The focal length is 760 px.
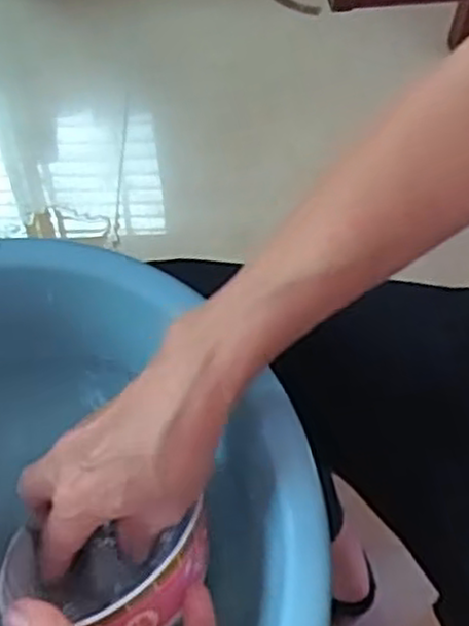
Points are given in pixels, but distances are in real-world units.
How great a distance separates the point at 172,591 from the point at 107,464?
0.07m

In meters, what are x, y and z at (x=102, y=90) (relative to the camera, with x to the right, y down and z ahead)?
(-0.244, -0.410, 1.351)

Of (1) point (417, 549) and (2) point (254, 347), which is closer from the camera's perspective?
(2) point (254, 347)

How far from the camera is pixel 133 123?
1309 millimetres

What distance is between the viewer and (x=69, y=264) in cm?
43.6

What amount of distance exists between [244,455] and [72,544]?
0.301 ft

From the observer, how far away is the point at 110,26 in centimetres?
122.4

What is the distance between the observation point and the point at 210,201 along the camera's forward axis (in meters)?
1.23

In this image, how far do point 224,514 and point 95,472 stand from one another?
0.07 meters

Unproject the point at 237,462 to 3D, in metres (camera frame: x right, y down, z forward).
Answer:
(0.000, 0.072, 0.397)

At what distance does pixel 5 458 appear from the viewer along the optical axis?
1.537ft

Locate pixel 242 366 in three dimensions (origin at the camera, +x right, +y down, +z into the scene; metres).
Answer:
(0.003, 0.022, 0.344)

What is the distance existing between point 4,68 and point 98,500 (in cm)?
113.9

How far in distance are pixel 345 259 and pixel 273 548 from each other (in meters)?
0.14

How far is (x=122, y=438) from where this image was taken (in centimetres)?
35.5

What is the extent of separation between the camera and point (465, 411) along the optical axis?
0.42m

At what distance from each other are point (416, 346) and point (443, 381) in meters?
0.03

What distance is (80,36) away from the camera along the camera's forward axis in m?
1.24

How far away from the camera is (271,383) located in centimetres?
39.6
